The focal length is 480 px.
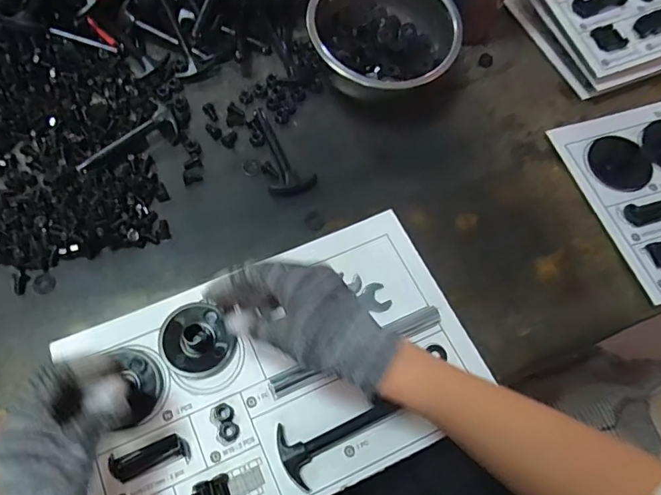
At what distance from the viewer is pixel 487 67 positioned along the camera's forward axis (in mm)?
647

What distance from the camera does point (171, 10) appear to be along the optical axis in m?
0.60

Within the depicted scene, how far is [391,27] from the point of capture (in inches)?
24.81

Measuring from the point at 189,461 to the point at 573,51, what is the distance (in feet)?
2.09

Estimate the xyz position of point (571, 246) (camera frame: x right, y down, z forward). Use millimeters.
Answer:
(258, 0, 546)

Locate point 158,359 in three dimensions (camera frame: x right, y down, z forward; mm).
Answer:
(-162, 105, 441)

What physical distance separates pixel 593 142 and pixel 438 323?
304mm

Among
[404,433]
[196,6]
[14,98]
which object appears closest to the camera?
[404,433]

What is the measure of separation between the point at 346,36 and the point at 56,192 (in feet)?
1.27

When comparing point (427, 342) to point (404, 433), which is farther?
point (427, 342)

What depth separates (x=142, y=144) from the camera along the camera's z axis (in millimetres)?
547

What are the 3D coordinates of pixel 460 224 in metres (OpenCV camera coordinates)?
(0.143, -0.025, 0.552)

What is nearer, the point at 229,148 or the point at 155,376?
the point at 155,376

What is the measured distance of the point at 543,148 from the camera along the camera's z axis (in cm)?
60.3

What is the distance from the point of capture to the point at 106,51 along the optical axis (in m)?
0.58

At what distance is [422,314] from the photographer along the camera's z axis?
1.579 feet

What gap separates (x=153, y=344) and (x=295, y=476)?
176 millimetres

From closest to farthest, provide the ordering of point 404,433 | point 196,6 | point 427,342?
1. point 404,433
2. point 427,342
3. point 196,6

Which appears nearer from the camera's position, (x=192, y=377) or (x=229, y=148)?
(x=192, y=377)

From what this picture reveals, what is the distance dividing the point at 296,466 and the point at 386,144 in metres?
0.37

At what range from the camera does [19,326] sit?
1.464 ft

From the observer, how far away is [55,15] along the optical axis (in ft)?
1.87

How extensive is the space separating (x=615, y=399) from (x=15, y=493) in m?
1.15
